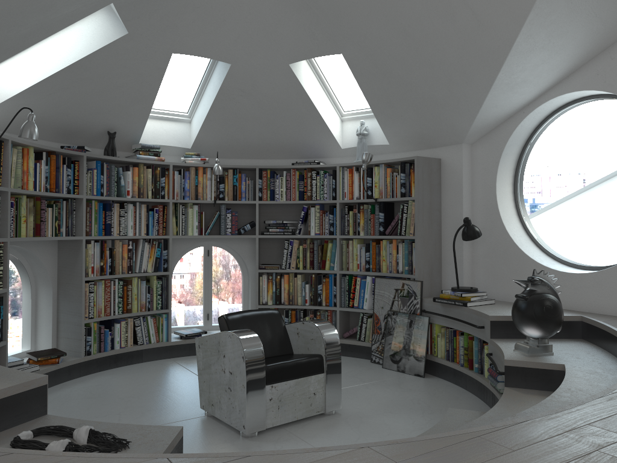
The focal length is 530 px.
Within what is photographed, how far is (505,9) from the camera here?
356cm

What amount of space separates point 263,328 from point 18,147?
243 centimetres

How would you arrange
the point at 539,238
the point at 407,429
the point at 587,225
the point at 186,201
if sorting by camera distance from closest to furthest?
the point at 407,429
the point at 186,201
the point at 539,238
the point at 587,225

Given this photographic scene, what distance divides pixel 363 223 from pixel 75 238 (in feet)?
9.25

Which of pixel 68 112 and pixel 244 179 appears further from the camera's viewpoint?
pixel 244 179

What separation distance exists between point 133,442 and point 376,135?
4317 millimetres

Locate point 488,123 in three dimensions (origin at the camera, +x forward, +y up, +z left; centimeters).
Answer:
(484, 83, -163)

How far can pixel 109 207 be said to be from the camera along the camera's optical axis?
5.24m

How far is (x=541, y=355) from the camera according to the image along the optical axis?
3.47m

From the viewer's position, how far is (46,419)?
2.32 meters

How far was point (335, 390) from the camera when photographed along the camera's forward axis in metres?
3.88

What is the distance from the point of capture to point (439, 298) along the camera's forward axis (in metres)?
4.75

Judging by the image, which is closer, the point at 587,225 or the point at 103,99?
the point at 103,99

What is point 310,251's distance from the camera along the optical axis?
588 centimetres

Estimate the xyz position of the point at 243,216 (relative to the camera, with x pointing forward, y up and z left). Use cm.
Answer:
(620, -1, 75)

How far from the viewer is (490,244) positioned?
16.4 ft

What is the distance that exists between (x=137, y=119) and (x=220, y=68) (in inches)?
38.3

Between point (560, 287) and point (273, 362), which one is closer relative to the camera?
point (273, 362)

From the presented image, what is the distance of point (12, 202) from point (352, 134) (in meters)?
3.39

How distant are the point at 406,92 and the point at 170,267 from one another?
9.73ft

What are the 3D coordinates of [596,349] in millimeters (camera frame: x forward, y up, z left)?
(3679, -922, -1986)

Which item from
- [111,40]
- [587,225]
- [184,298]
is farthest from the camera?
[184,298]

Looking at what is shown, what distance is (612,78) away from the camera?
407 centimetres
